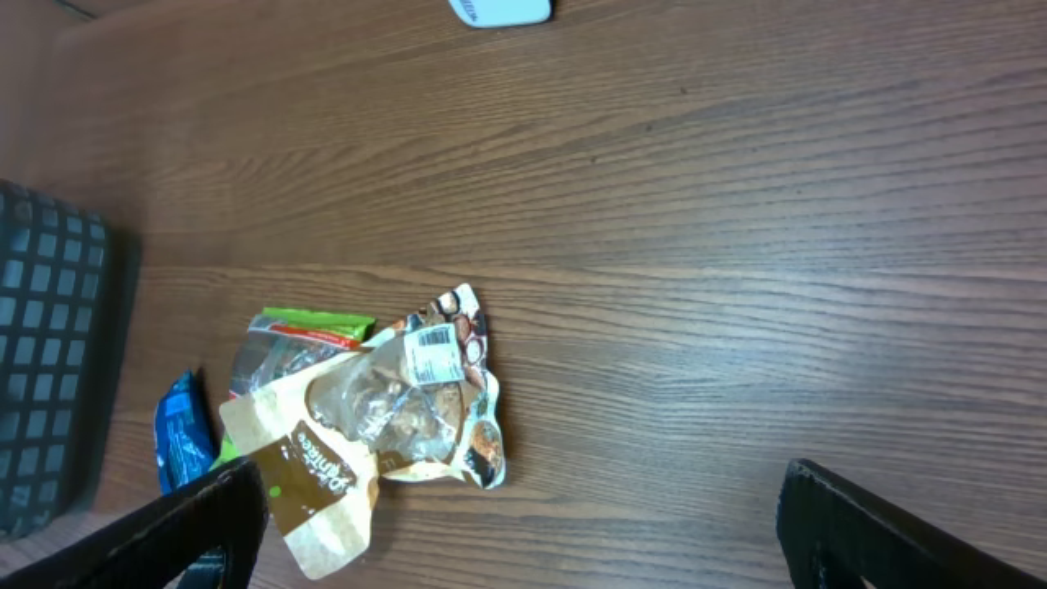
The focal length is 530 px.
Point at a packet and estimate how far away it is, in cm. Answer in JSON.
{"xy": [318, 467], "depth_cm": 40.9}
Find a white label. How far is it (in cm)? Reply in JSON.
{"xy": [431, 344], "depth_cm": 40.3}
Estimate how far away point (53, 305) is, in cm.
53.9
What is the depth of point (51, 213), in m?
0.532
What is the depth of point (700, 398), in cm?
34.3
